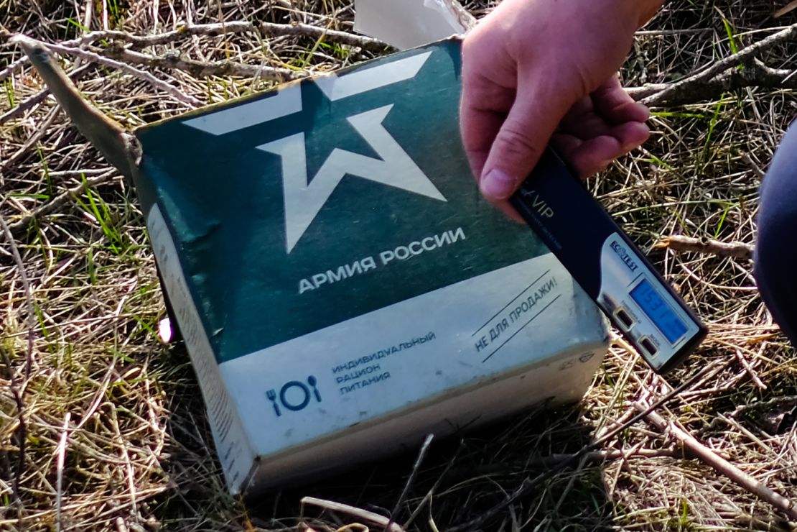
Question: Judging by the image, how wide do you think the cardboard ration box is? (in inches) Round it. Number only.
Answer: 11

